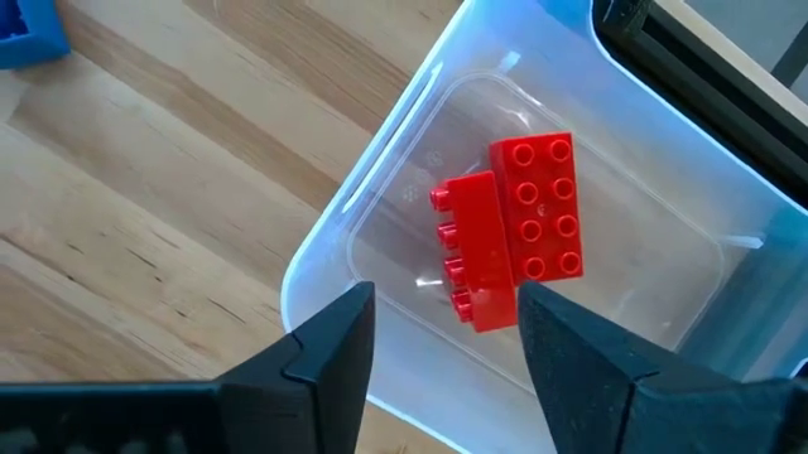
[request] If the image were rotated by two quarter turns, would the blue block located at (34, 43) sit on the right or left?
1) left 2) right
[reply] 2
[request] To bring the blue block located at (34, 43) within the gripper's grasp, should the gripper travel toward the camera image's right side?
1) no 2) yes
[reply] 1
